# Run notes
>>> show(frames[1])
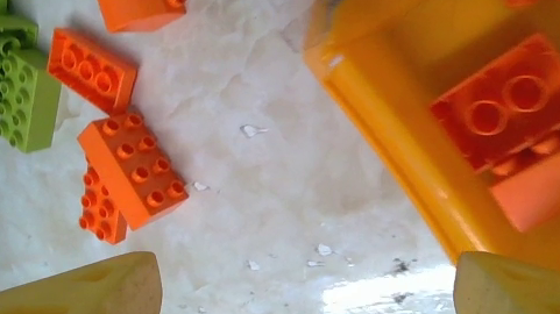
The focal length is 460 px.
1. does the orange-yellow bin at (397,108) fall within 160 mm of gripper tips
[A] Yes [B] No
A
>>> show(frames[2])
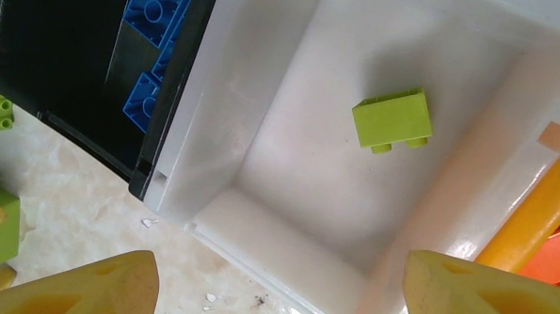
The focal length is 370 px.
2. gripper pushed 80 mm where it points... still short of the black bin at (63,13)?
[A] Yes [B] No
A
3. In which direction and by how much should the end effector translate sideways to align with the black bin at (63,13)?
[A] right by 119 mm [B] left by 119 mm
B
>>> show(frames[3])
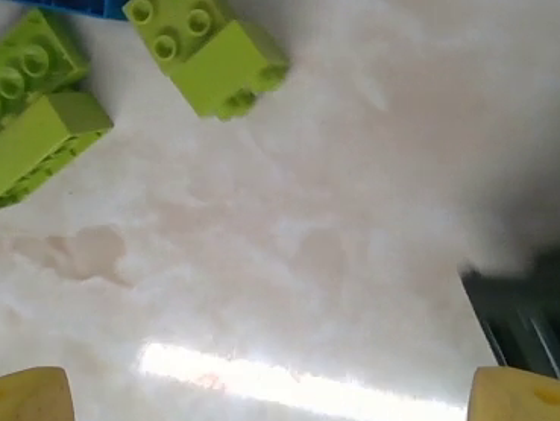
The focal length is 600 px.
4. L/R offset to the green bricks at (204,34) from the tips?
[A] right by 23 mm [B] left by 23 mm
B
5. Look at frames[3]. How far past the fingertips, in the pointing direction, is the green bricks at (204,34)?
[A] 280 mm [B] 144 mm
B
